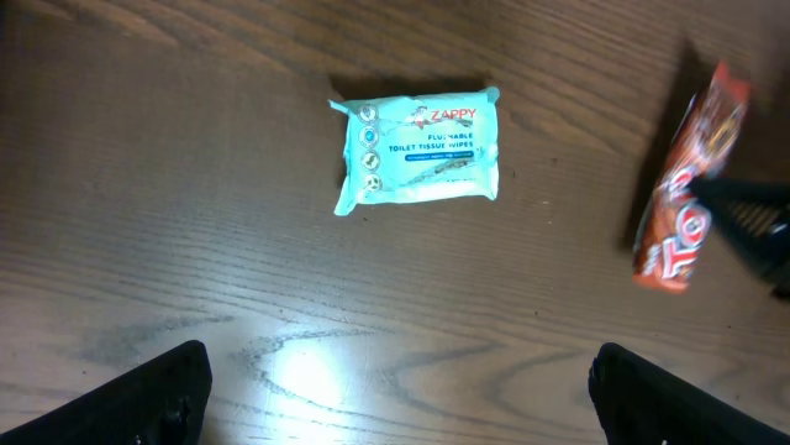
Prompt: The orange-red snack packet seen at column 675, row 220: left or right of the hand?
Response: right

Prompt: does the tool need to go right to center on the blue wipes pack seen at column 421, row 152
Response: yes

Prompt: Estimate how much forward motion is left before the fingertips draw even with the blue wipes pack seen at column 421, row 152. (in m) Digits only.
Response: 0.197

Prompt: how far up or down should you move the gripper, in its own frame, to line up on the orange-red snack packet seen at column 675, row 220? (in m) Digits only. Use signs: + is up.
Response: -0.071

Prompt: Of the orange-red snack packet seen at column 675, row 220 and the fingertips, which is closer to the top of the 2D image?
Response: the orange-red snack packet seen at column 675, row 220

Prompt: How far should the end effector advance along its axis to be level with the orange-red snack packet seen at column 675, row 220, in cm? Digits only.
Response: 22.7

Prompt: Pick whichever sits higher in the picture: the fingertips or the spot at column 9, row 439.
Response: the fingertips

